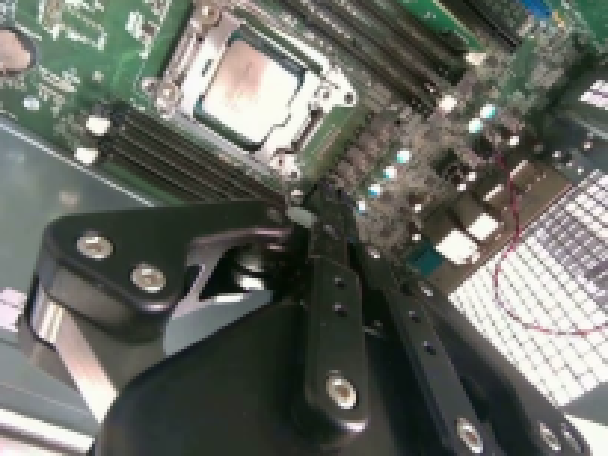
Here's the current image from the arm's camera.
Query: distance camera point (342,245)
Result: Somewhere near 4.6 in.
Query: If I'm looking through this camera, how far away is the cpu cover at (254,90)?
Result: Roughly 7.8 in from the viewpoint.
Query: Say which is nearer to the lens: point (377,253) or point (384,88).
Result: It looks like point (377,253) is nearer.
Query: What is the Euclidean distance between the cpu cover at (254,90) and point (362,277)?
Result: Approximately 5.1 in.
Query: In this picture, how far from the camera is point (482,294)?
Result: 8.4 in.
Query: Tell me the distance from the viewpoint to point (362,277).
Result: Depth: 4.3 in.
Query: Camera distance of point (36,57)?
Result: Around 7.7 in.
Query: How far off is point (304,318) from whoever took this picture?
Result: It's 3.1 in away.
